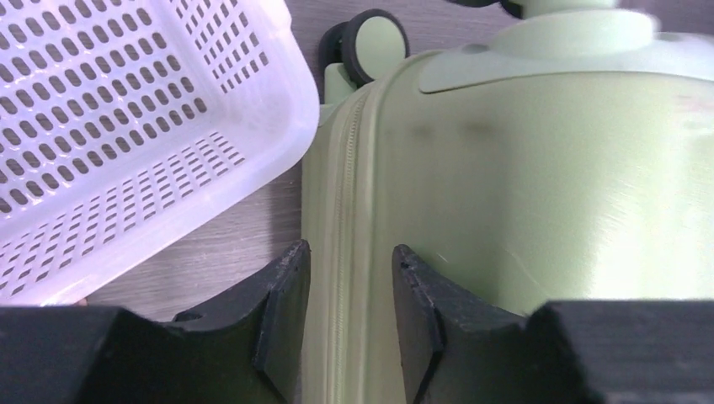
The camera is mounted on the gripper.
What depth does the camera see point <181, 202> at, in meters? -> 0.177 m or so.
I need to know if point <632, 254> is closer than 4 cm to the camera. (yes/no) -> No
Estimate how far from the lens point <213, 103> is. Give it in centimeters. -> It's 25.8 cm away.
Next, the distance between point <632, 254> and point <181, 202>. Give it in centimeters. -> About 18.0 cm, straight-line.
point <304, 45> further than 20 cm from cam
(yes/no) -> Yes
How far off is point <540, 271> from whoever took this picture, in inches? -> The camera is 4.0 in from point <540, 271>.
